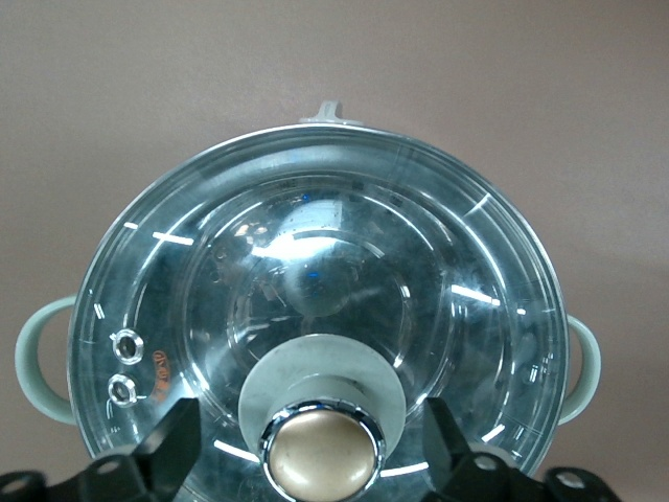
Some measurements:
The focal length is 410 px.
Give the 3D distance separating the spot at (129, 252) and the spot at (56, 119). roughly 0.186 m
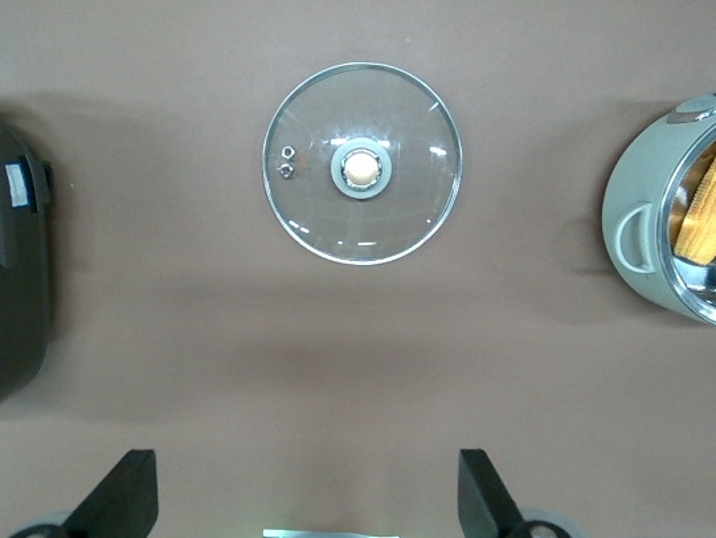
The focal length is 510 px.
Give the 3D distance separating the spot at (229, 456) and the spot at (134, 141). roughly 0.432 m
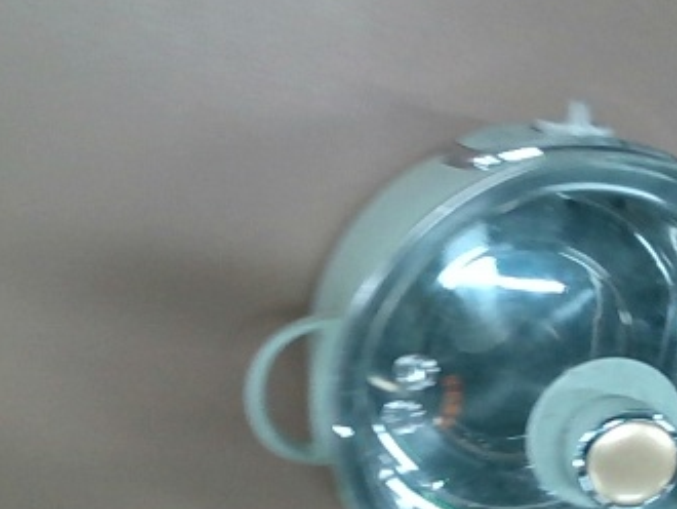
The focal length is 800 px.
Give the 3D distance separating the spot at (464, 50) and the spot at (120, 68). roughly 0.200 m
